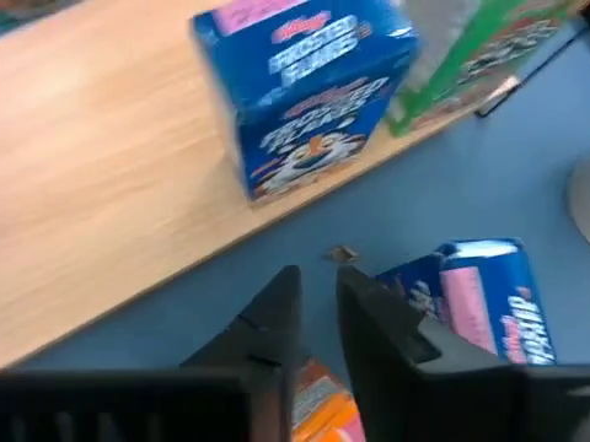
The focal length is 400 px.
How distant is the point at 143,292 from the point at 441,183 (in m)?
0.217

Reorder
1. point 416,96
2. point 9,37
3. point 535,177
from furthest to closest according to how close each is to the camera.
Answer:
point 535,177 → point 9,37 → point 416,96

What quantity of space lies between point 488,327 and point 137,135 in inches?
8.74

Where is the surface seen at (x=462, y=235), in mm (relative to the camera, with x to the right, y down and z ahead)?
(120, 10, 288)

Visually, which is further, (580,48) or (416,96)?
(580,48)

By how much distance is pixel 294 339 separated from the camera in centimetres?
8.0

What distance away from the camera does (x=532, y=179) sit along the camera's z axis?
30.0 centimetres

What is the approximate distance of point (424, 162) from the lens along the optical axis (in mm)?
299

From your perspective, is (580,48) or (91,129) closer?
(91,129)

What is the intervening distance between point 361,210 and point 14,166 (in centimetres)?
22.9

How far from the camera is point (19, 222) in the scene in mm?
238

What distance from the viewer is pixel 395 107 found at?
0.229 m

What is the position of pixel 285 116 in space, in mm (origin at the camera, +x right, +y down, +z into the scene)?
(-3, -37, 141)

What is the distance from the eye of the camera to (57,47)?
265mm

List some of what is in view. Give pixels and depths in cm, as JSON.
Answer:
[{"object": "table", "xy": [412, 203], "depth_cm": 29.2}]

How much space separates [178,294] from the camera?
270 millimetres

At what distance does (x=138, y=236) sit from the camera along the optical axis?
0.236 metres

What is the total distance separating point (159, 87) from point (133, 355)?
0.176 meters
